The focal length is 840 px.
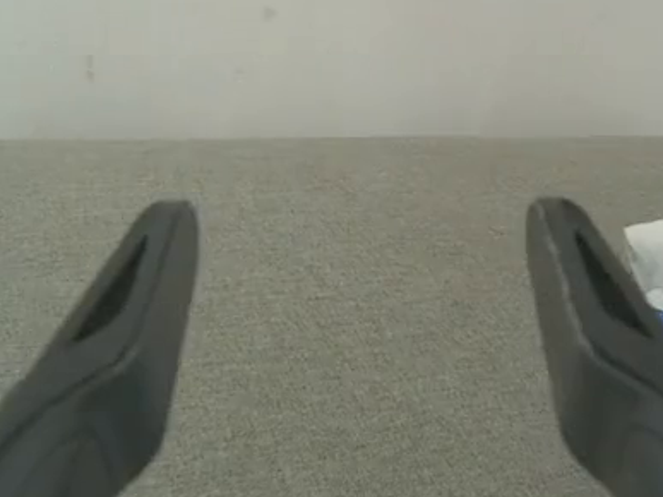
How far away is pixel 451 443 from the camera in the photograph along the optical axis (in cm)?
30.6

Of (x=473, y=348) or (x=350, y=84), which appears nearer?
(x=473, y=348)

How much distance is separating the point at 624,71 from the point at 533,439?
0.527 meters

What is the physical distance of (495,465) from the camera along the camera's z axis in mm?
302

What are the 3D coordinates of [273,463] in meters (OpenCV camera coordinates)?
(-0.018, 0.067, 0.287)

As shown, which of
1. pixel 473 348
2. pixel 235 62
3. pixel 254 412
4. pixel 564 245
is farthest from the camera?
pixel 235 62

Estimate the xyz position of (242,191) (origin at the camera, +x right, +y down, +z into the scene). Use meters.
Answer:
(-0.047, -0.030, 0.444)

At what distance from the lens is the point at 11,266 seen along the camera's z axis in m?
0.355

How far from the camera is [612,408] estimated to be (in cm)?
7.6

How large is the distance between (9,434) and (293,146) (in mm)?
436

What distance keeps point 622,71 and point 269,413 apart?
56.9 cm

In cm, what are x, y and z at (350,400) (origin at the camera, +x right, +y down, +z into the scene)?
(0.7, 5.3, 31.6)

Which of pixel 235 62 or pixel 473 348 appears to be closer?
pixel 473 348

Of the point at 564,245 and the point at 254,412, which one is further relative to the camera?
the point at 254,412

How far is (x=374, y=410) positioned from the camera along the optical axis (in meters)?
0.313

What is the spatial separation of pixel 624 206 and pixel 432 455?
0.261 m

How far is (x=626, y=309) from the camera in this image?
0.275 feet

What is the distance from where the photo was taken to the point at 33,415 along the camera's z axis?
0.254ft

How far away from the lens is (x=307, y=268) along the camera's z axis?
1.265 feet

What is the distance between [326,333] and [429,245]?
95mm

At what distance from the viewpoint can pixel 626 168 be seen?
559 mm

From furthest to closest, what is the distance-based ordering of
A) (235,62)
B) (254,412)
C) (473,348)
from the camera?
(235,62), (473,348), (254,412)

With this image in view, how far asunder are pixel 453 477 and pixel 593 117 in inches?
21.51
